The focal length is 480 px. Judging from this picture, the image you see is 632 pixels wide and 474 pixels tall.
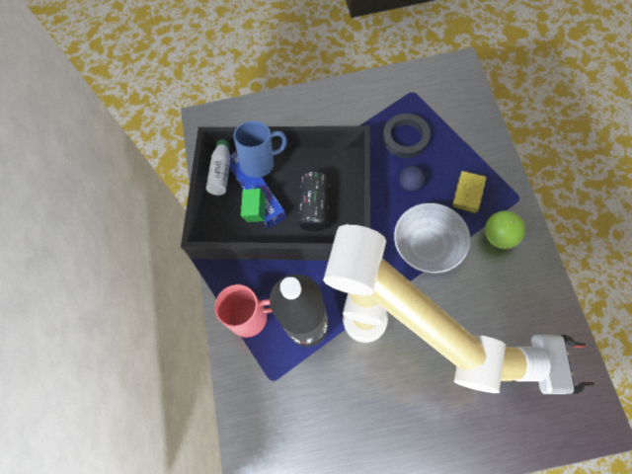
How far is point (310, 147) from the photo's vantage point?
1.172m

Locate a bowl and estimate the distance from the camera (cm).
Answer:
(432, 238), 106.5 cm

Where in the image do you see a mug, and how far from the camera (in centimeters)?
[260,155], 103.8 centimeters

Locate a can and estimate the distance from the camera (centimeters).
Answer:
[314, 201], 104.6 centimeters

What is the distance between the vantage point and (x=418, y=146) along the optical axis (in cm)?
112.8

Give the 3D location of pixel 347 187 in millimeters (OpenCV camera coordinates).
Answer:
(73, -116, 1127)

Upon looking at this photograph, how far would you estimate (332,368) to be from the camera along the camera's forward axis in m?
0.984

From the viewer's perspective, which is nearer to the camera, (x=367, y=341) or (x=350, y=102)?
(x=367, y=341)

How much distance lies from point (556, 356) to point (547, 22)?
2072 millimetres

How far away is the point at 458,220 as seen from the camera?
1.037 metres

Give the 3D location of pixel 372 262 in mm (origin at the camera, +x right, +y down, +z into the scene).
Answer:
(75, 33, 634)

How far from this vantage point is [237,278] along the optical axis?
42.01 inches

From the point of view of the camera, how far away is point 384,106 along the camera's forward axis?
120.6cm

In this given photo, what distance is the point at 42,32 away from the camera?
3.133 ft

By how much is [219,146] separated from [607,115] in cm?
183.6

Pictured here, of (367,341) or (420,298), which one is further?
(367,341)

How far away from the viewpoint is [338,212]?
110.5cm

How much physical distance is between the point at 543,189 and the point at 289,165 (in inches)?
52.02

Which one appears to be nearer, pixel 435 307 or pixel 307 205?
pixel 435 307

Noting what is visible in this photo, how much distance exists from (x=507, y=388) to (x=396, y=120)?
64.0 cm

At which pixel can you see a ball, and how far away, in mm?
(412, 179), 1067 mm
